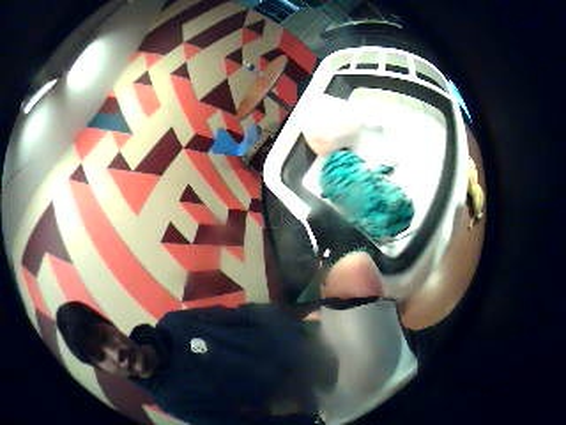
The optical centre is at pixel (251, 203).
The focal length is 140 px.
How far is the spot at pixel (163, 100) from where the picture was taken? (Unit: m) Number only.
1.37
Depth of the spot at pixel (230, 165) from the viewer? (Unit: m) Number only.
2.10
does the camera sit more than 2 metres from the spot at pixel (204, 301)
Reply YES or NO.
NO
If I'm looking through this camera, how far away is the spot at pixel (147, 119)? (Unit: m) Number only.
1.32
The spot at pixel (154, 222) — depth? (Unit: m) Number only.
1.04
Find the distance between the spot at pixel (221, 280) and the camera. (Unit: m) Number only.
1.06
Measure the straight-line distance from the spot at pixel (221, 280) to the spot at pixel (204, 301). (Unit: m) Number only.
0.24
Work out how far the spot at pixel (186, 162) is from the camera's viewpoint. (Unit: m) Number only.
1.60
